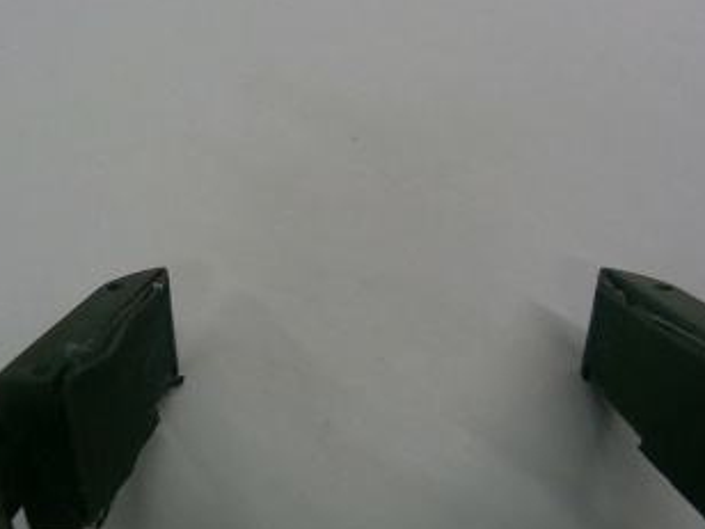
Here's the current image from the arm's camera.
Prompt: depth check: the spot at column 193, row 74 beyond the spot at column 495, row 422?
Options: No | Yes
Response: Yes

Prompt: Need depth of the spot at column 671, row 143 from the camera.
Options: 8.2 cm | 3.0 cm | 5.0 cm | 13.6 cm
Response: 13.6 cm

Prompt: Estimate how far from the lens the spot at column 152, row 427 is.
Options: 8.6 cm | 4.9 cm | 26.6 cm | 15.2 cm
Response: 8.6 cm

